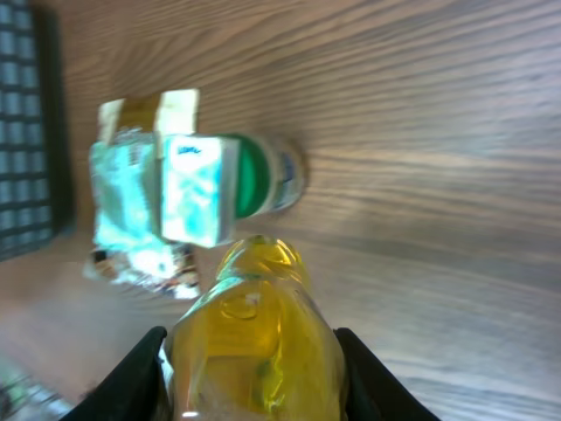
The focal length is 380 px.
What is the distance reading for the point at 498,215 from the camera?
26.5 centimetres

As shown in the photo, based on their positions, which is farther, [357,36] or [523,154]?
[357,36]

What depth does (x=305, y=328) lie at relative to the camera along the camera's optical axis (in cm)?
7.9

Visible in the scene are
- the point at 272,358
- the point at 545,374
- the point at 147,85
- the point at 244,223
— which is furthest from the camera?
the point at 147,85

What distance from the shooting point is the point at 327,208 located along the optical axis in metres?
0.33

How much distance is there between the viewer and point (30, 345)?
0.67 metres

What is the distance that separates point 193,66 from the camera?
1.275 feet

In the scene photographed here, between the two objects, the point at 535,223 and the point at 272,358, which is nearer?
the point at 272,358

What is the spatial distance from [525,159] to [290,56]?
198mm

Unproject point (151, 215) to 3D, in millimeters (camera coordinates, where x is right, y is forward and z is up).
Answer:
(-134, 386, -5)

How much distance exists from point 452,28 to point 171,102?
0.27m

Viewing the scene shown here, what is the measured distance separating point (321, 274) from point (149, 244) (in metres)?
0.18

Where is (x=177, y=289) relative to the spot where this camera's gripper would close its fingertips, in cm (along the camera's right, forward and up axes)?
(-11.1, 32.7, -5.4)

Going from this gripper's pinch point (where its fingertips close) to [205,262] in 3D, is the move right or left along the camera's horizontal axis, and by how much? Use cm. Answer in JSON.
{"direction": "left", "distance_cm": 7.8}

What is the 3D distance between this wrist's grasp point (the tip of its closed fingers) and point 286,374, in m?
0.02

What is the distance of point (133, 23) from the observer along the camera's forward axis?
429mm

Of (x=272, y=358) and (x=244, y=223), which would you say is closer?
(x=272, y=358)

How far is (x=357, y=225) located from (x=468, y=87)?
0.13 meters

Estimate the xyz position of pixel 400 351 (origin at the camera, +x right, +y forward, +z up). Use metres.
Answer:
(0.097, 0.313, -0.115)

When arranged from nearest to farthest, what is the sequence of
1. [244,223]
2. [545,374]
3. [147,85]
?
1. [545,374]
2. [244,223]
3. [147,85]

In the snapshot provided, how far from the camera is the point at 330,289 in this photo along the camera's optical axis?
0.34 m

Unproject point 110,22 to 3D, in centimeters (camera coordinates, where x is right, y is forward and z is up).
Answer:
(-20.8, 44.9, 23.0)

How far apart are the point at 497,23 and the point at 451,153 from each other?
0.09 m

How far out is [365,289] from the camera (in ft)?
1.06

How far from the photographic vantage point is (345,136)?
0.31 metres

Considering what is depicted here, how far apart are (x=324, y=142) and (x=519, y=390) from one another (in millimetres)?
231

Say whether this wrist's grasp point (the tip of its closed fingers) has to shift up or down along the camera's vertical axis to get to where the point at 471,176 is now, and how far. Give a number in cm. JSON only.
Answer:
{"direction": "up", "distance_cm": 5.8}
